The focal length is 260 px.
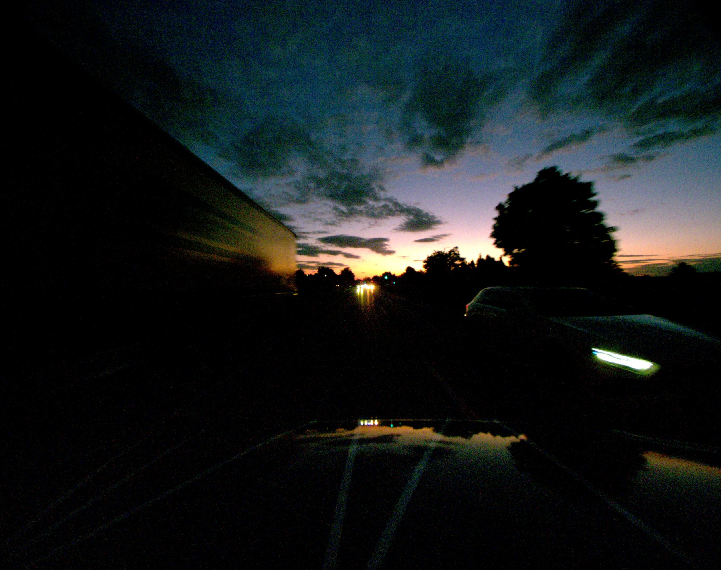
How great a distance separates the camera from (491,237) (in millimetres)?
31886

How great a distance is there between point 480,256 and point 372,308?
179 ft

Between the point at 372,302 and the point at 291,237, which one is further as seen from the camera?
the point at 372,302

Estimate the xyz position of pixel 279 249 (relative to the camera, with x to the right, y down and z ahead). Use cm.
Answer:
(-308, -133, 994)

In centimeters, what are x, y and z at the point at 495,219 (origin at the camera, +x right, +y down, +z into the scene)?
(1712, -833, 3306)

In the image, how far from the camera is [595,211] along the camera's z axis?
2542 cm

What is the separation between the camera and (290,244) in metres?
11.4

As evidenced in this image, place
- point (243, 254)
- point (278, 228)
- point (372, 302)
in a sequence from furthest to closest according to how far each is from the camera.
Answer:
point (372, 302) → point (278, 228) → point (243, 254)

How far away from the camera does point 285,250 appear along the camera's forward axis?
10703 millimetres

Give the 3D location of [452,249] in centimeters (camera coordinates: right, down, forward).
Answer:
(2284, -866, 6427)

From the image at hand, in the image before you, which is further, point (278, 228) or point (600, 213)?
point (600, 213)

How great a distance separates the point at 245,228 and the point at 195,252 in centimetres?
227

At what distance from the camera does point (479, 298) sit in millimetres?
6015

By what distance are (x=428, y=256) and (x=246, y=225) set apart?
229 feet

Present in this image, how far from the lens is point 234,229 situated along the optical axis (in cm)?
634

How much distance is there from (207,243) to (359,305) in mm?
14907

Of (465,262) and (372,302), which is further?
(465,262)

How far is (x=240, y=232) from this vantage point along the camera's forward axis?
667 cm

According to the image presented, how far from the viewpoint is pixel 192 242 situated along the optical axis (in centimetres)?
484

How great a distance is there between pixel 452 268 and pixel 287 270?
173 ft

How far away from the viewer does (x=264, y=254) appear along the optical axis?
8.39 meters

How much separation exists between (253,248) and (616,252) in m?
30.8

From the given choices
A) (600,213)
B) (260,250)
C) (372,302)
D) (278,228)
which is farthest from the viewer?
(600,213)
